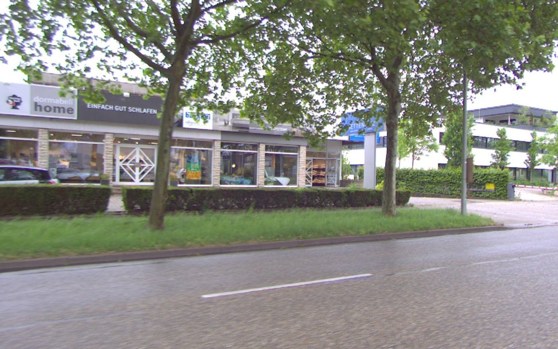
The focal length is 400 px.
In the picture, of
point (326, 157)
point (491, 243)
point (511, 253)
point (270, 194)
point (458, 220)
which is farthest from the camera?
point (326, 157)

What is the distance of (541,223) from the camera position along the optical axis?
14452 millimetres

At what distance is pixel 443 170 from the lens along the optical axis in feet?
99.1

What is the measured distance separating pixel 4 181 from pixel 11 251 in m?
6.52

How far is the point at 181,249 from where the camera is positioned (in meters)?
8.57

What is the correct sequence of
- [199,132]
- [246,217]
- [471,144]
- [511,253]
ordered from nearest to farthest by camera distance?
[511,253], [246,217], [199,132], [471,144]

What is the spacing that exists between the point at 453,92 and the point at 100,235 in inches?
512

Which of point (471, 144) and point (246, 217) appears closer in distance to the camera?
point (246, 217)

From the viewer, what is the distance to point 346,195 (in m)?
18.3

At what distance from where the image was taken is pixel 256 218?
457 inches

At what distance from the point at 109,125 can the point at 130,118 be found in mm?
1109

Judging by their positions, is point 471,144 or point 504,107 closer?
point 471,144

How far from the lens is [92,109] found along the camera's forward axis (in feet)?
67.6

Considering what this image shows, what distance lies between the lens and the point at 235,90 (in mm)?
16010

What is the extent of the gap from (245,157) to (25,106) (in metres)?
30.6

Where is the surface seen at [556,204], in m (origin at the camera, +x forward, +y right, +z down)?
(21.59, 15.10, 1.56)

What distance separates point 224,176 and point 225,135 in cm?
249

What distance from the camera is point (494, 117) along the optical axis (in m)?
59.5

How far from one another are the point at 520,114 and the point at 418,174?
98.0 feet

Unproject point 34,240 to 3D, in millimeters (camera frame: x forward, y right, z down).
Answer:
(7800, -4742, 1234)

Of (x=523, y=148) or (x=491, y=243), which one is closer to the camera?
(x=491, y=243)

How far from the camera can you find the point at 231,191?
1547cm

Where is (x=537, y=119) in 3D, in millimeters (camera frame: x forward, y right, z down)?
(53877, 34991, -7126)
